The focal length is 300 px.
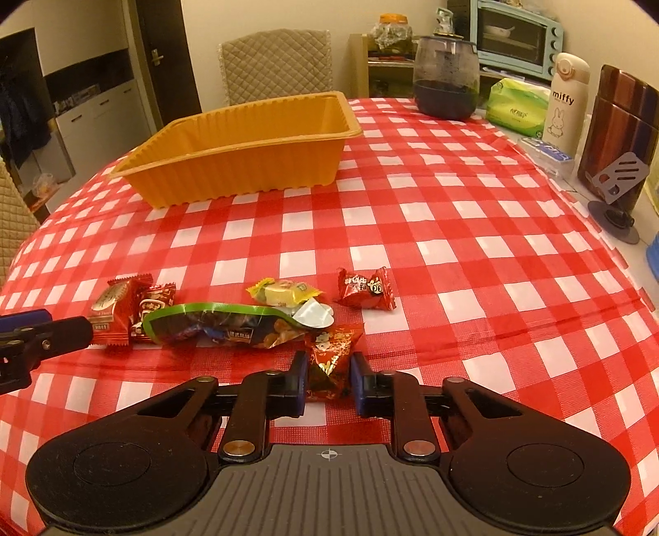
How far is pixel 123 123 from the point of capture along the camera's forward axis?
81.60 inches

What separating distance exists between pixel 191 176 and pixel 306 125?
8.28 inches

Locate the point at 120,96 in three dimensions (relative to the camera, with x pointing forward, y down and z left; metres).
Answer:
(1.939, -1.726, 1.906)

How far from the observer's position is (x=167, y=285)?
0.218m

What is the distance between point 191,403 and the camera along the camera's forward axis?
0.074 meters

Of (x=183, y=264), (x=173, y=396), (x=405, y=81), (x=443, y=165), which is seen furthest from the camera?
(x=405, y=81)

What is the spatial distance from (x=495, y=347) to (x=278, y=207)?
228 millimetres

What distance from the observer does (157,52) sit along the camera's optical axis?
2.050 metres

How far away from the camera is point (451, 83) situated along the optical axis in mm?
421

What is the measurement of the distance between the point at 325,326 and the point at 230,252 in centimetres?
14.2

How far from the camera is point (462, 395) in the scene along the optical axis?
78 millimetres

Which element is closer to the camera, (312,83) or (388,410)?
(388,410)

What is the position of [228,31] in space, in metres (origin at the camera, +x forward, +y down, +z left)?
(0.976, -1.139, 0.447)

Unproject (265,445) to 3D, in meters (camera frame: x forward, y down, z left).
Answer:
(0.060, 0.035, 0.014)

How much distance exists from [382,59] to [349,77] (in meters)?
0.379

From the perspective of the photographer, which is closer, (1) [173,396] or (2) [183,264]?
(1) [173,396]

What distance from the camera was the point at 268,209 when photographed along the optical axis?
0.293 meters

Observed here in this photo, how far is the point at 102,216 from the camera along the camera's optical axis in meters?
0.331

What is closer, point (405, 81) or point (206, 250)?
point (206, 250)

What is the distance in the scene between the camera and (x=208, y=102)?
122.5cm

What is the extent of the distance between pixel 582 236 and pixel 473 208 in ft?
0.431

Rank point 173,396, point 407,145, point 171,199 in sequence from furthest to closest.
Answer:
point 407,145 > point 171,199 > point 173,396

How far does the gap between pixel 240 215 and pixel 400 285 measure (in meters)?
0.173
